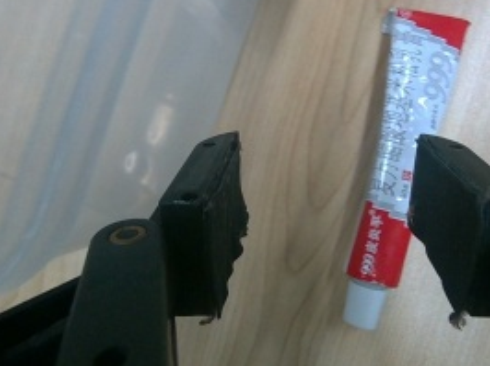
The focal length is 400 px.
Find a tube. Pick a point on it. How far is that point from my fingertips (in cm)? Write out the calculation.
Where the fingertips would meet: pixel (325, 179), depth ≈ 11.4 cm
Tube: pixel (428, 34), depth ≈ 16.1 cm
Ahead = object depth - fingertip depth = 16.1 - 11.4 = 4.7 cm
Right of the fingertips ≈ 4.6 cm
Down from the fingertips ≈ -5.6 cm
Distance = √(ahead² + right² + down²) = √(4.7² + 4.6² + (-5.6)²) = 8.6 cm
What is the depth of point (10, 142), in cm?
18.9
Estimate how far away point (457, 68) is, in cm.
16.9
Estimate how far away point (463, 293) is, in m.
0.079
